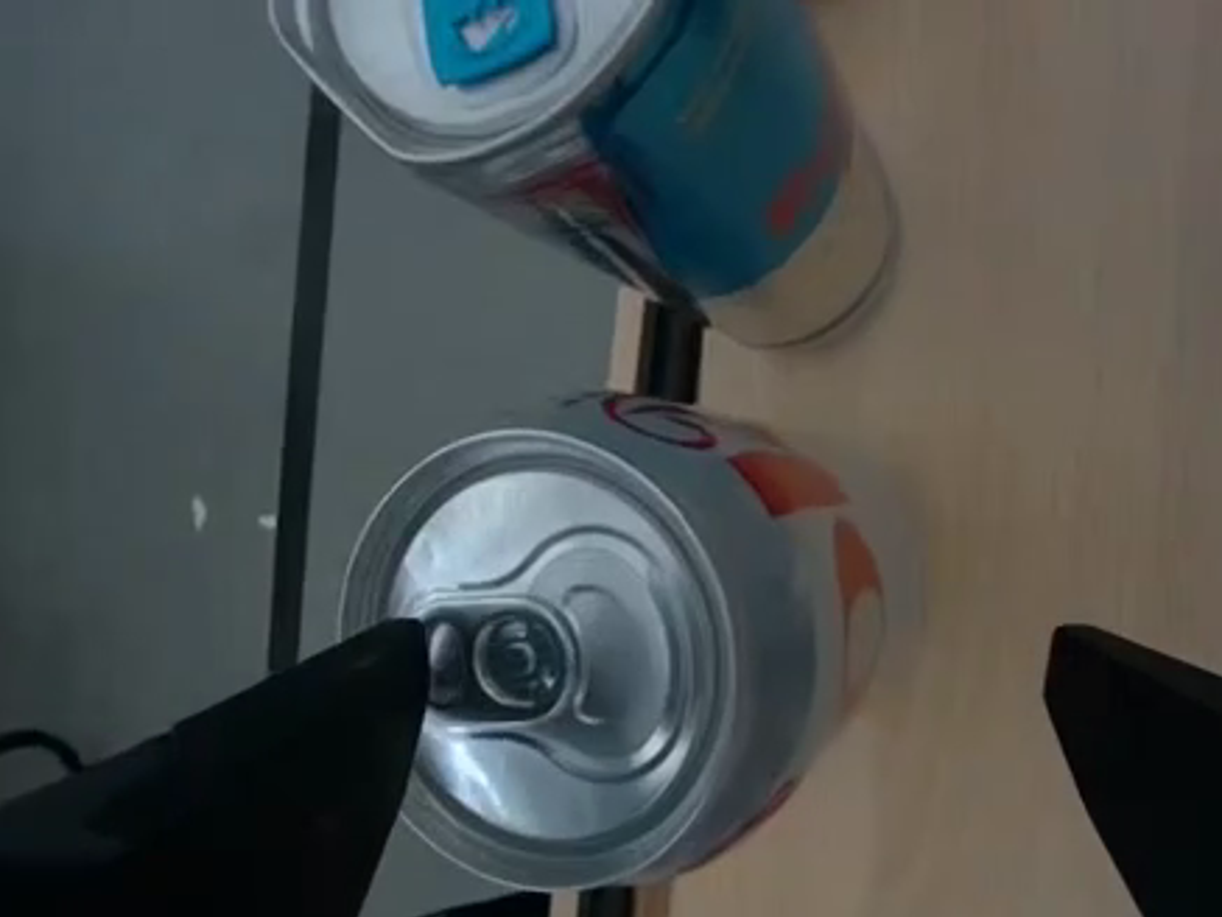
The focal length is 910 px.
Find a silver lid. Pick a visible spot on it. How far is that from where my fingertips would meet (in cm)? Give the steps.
Where the fingertips would meet: pixel (750, 669), depth ≈ 11.0 cm
Silver lid: pixel (527, 546), depth ≈ 9.7 cm
Ahead = object depth − fingertip depth = 9.7 − 11.0 = -1.3 cm
Right of the fingertips ≈ -2.5 cm
Down from the fingertips ≈ -1.5 cm
Straight-line distance = √(ahead² + right² + down²) = √((-1.3)² + (-2.5)² + (-1.5)²) = 3.2 cm
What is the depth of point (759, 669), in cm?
9.1
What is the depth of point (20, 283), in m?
1.803
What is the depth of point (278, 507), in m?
1.534
